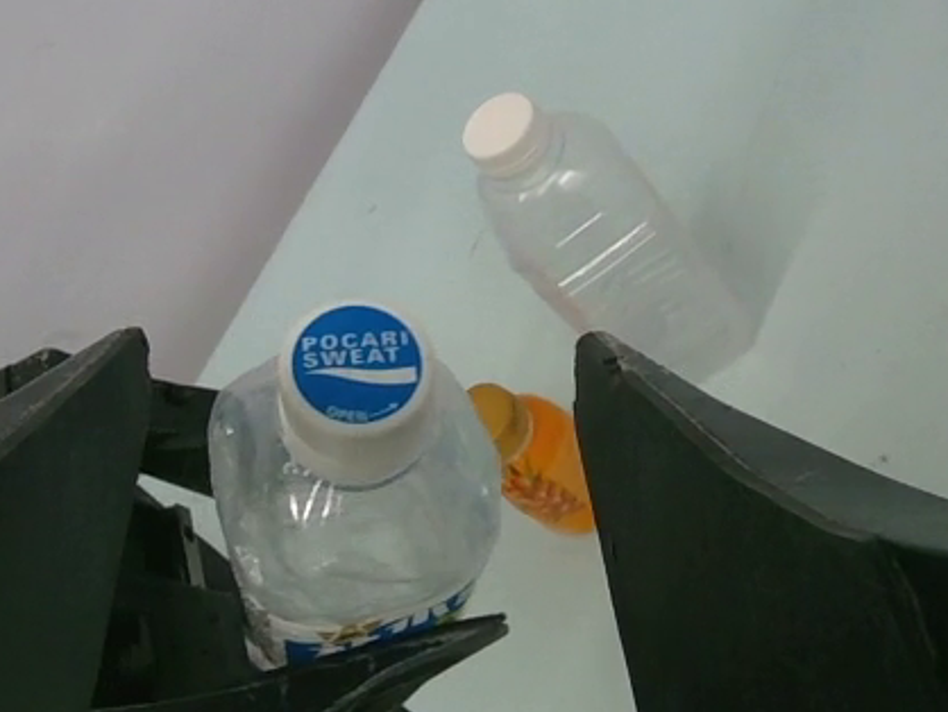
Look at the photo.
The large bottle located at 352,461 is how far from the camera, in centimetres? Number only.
18.1

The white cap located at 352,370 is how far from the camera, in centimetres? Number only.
17.6

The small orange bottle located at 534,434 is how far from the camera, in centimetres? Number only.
48.0

